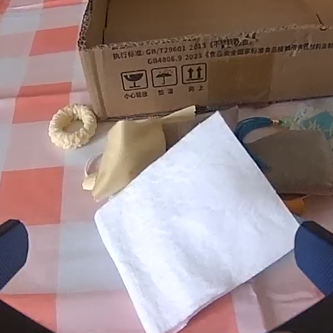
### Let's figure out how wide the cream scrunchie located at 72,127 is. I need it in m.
0.043 meters

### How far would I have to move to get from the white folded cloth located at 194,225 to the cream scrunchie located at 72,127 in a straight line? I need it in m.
0.174 meters

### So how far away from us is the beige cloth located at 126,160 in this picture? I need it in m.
0.263 meters

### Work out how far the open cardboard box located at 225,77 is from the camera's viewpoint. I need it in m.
0.338 meters

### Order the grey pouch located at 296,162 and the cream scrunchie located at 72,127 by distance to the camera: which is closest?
the grey pouch

